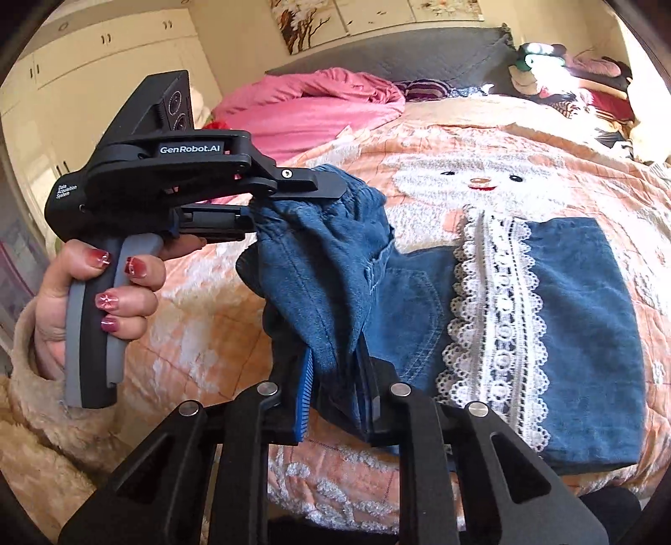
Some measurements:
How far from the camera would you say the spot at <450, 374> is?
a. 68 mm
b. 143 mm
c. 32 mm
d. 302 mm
b. 143 mm
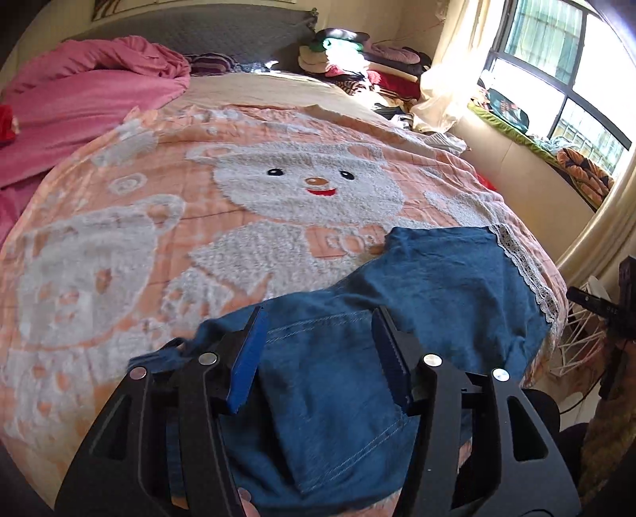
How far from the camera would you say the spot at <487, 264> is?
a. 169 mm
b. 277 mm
b. 277 mm
